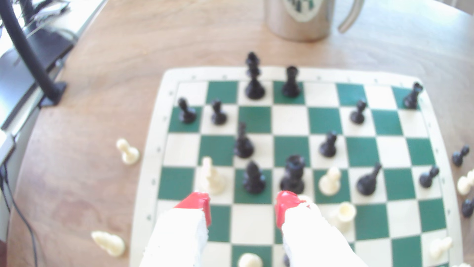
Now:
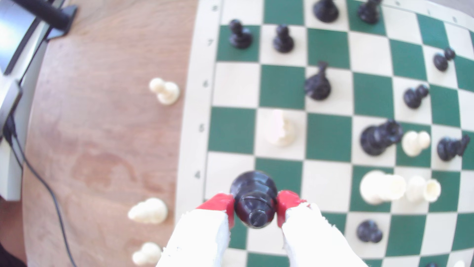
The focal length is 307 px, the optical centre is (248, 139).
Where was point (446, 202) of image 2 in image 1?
[373, 229]
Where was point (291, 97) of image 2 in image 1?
[222, 157]
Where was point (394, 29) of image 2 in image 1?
[313, 99]
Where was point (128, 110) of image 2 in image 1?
[100, 168]
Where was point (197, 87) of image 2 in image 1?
[152, 152]
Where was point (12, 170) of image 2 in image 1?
[0, 211]
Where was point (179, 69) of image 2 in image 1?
[140, 139]
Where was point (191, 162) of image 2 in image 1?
[145, 207]
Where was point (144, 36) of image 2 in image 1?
[115, 114]
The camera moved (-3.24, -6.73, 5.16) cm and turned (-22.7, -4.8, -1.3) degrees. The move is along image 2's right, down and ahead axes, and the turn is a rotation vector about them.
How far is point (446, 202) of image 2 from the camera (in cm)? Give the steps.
In image 1: (373, 229)
Lens distortion: too large to triangulate
Depth ≈ 20.4 cm
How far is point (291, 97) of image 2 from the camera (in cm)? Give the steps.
In image 1: (222, 157)
Lens distortion: small
Without the rotation = (222, 157) rotated by (22.7, 4.8, 1.3) degrees = (248, 31)
Parallax in y = 31 - 97 = -66 px
Pixels from centre = 31 - 139 = -108 px
Depth = (focal length * move down - pixels from centre * move ahead) / parallax = (307 * (-6.73) - (-108) * 5.16) / (-66) = (-2066.11 - (-557.28)) / (-66) = -1508.83 / (-66) = 22.9 cm
